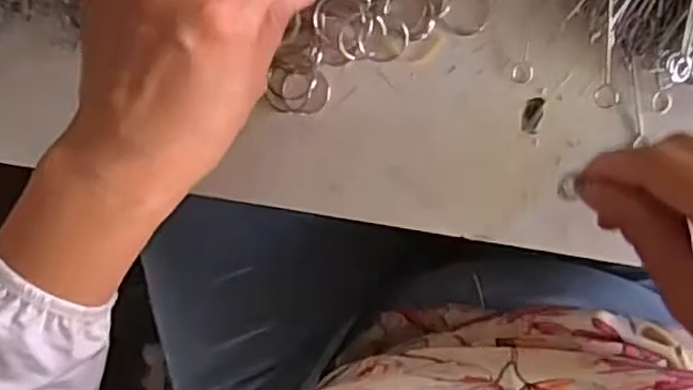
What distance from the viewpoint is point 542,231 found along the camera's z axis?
34.1cm

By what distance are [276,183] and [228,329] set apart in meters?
0.15

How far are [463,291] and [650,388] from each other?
198 millimetres

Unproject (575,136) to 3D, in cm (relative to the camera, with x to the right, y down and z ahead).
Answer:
(11.4, -2.9, 33.3)

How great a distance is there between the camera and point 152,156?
276mm

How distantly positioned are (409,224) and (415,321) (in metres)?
0.06

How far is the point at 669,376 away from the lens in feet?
0.75

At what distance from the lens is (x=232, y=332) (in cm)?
47.5

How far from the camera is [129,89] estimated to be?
274 mm

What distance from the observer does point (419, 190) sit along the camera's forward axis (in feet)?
1.15

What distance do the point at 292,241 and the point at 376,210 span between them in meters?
0.12

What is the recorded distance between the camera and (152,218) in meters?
0.29

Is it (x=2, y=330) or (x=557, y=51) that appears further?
(x=557, y=51)

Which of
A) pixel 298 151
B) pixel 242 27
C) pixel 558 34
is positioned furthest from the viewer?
pixel 298 151

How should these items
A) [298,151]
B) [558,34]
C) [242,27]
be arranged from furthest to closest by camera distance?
[298,151] → [558,34] → [242,27]

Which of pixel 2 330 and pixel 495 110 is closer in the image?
pixel 2 330

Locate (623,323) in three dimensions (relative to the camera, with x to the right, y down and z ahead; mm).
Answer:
(136, 63, 331)

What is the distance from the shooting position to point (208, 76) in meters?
0.27

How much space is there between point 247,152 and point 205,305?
15.5 cm

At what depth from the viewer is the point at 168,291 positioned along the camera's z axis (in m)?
0.50

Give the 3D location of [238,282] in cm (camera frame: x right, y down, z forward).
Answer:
(-6.9, 5.7, 47.5)

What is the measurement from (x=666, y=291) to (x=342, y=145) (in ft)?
0.56
